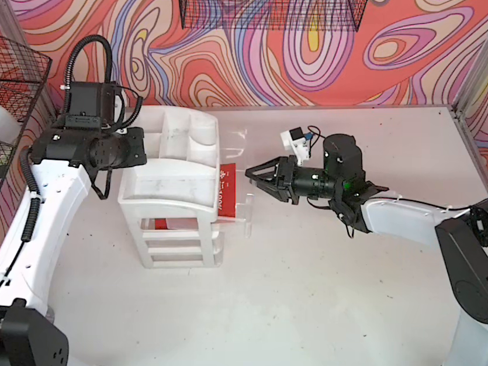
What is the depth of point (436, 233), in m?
0.530
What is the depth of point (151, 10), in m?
1.039
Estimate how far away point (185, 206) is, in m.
0.738
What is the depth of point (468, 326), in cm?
57.2
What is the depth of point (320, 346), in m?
0.825
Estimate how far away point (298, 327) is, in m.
0.857
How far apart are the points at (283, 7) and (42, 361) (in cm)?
87.1
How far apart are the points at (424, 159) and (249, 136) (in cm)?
49.7
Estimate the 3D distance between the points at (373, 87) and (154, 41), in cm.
62.0
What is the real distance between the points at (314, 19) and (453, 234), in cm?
68.8
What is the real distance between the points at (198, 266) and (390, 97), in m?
0.747
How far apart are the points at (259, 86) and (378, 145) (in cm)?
36.6
